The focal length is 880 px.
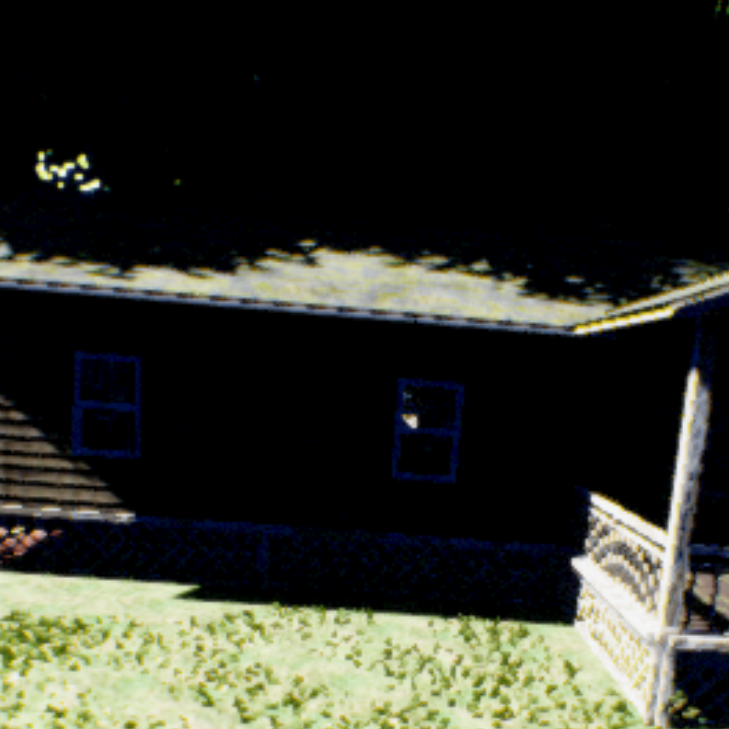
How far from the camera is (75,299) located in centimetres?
1420

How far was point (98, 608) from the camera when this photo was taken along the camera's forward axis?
12.4m

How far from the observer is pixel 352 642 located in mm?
11532

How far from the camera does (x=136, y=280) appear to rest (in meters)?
13.3

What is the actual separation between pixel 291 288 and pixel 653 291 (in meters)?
6.12

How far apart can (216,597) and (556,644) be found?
524cm

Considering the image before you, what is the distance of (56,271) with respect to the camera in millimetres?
13343

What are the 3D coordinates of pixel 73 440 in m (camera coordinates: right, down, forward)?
(-4.53, 1.29, 14.15)

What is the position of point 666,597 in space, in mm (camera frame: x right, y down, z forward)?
(3247, 2502, 8995)

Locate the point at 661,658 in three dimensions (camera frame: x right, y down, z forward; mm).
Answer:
(3260, 3216, 9080)

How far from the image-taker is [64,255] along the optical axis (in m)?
14.3

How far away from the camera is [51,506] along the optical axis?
14150 millimetres

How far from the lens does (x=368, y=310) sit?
12.8 metres

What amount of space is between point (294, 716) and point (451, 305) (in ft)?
21.8

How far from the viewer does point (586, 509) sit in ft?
42.9

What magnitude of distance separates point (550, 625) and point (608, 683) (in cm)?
257
